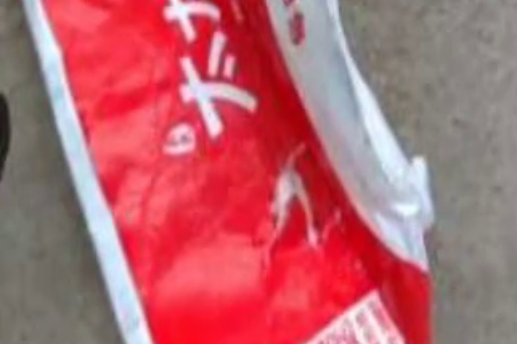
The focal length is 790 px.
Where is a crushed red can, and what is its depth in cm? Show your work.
Position in the image: (252, 196)
Opposite edges: (91, 230), (389, 129)
Size in the image = sqrt((389 - 91)^2 + (230 - 129)^2) = 315 px
Actual size: about 8.8 cm
Depth = focal length * actual size / size in the image = 790 * 8.8 / 315 = 22.1 cm
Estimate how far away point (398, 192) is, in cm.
20.7
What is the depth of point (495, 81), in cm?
26.7
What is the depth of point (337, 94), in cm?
21.0
